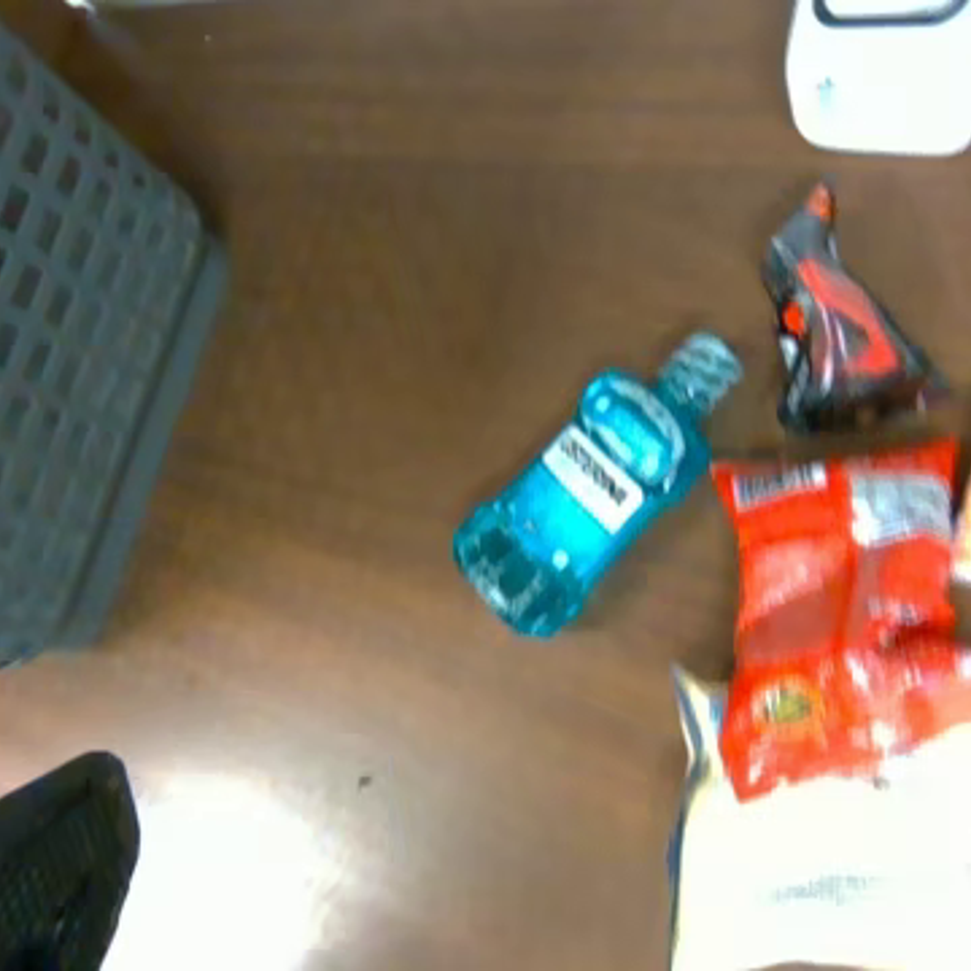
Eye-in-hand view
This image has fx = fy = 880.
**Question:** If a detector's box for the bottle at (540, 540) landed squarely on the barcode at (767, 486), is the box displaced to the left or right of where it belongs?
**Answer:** right

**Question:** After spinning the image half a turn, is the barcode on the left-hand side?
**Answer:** yes

